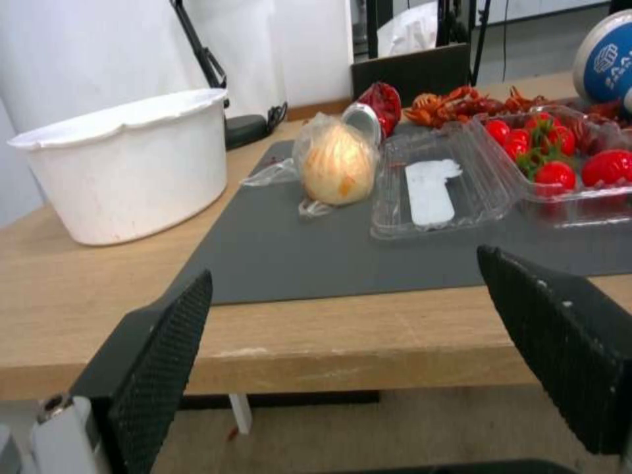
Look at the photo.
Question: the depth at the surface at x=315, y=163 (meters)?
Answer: approximately 0.313 meters

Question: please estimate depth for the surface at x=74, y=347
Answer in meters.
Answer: approximately 0.217 meters

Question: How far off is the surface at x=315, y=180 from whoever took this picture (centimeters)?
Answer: approximately 31.5 centimeters

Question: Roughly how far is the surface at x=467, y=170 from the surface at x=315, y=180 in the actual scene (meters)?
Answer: approximately 0.148 meters

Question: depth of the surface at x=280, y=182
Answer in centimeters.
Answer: approximately 39.9 centimeters

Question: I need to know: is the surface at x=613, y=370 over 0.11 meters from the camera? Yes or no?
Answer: no

